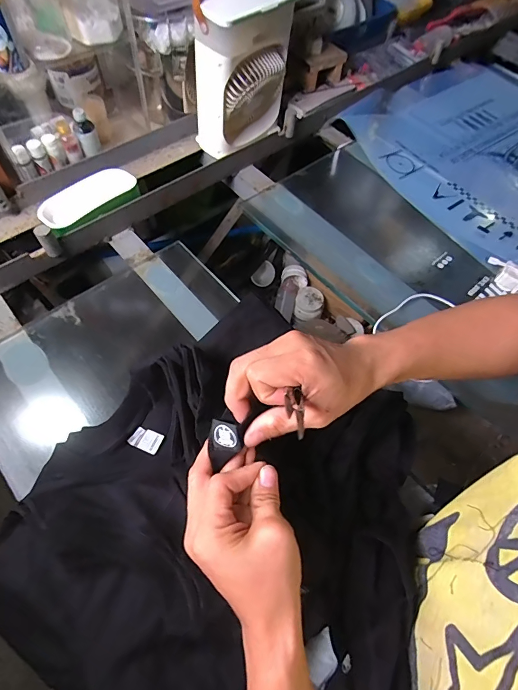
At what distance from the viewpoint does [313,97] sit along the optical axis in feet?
2.905

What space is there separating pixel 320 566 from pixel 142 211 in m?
0.648

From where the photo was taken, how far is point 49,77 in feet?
2.392

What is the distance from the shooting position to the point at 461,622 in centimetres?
28.8

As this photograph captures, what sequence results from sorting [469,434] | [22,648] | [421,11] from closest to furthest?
1. [22,648]
2. [421,11]
3. [469,434]

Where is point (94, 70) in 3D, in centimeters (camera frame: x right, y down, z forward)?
(-32.7, -54.4, 74.3)

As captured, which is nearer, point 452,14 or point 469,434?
point 452,14

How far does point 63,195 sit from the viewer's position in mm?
676

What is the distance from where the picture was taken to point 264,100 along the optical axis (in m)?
0.812

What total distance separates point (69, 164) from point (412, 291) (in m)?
0.687

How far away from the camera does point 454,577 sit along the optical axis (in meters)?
0.320

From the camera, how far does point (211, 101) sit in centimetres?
72.9

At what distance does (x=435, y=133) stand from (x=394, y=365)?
890 mm

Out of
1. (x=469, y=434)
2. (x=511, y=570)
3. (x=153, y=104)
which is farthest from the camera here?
(x=469, y=434)

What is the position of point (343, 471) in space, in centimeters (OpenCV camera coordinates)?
(9.2, 13.8, 40.9)

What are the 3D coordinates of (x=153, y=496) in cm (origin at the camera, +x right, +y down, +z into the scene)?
(-12.4, 17.9, 44.4)

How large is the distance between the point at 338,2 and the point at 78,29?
2.154ft

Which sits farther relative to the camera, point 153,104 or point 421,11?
point 421,11

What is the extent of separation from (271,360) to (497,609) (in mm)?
241

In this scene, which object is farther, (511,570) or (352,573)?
(352,573)

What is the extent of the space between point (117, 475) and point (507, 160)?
107.4 centimetres

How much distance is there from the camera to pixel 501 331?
0.360 metres

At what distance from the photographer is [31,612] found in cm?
38.7
